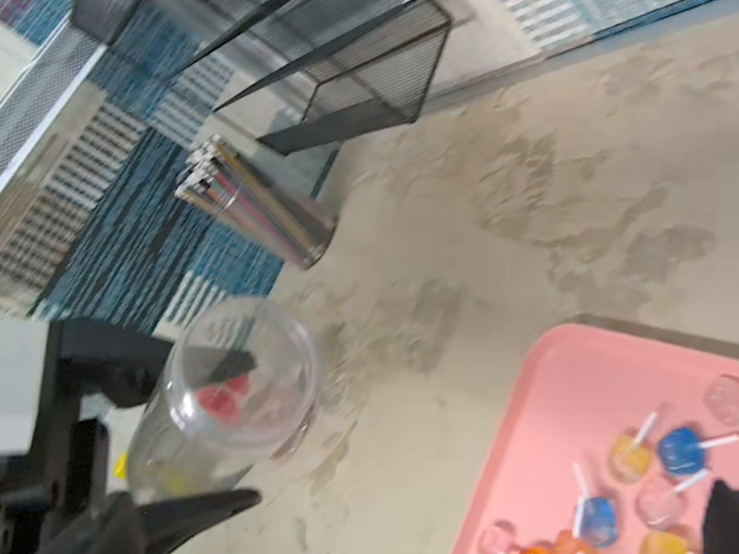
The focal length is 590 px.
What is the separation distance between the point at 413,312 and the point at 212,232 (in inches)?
17.49

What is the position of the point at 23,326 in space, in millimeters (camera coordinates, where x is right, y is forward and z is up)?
(-107, 199, -13)

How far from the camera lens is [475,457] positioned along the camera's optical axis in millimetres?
425

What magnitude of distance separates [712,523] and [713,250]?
29.4 centimetres

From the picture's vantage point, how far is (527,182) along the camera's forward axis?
0.511m

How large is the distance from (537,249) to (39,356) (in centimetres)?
36.0

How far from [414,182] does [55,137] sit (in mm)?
478

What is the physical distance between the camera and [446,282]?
54.4 cm

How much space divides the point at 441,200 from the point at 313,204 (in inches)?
8.93

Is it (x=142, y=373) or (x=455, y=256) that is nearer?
(x=142, y=373)

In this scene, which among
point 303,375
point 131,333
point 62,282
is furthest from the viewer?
point 62,282

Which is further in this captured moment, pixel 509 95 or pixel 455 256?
pixel 509 95

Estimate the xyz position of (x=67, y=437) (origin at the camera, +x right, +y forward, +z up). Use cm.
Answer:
(-12.3, 26.9, -6.0)

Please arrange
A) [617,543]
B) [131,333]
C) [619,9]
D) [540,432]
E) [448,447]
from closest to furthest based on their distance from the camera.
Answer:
[131,333], [617,543], [540,432], [448,447], [619,9]

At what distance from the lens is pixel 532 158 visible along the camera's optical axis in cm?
52.1

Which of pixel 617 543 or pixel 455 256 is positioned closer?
pixel 617 543

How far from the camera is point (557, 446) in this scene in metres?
0.369

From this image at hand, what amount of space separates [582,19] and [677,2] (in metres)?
0.092

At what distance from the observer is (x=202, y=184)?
2.349ft

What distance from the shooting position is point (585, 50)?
1.794 ft

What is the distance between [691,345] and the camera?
1.077 feet

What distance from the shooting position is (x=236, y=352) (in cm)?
22.3

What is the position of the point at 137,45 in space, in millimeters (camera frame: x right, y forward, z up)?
(-323, 833, 308)
